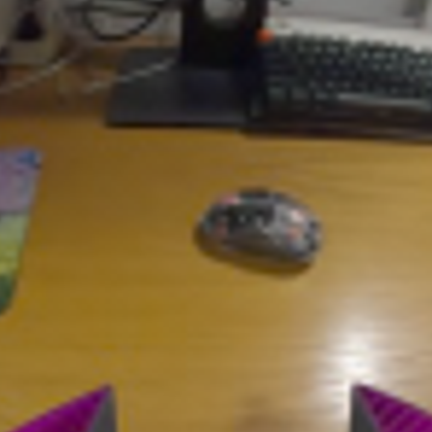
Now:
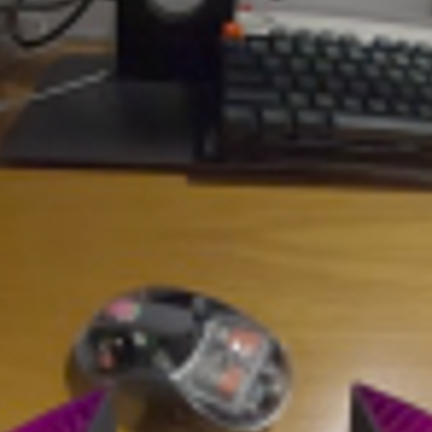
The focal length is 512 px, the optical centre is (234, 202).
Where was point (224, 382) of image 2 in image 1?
[290, 233]
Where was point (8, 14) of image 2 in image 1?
[81, 13]
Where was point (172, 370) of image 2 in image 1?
[263, 228]
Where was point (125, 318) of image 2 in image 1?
[232, 203]
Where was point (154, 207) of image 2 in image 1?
[225, 151]
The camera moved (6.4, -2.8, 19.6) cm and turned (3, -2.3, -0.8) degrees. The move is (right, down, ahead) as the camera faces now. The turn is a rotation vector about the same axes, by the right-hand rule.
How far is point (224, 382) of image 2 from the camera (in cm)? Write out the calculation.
Match in image 1: (290, 233)
Lens distortion: too large to triangulate
Depth: about 20.3 cm
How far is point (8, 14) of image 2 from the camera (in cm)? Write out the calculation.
Match in image 1: (81, 13)
Lens distortion: too large to triangulate
Depth: about 50.0 cm
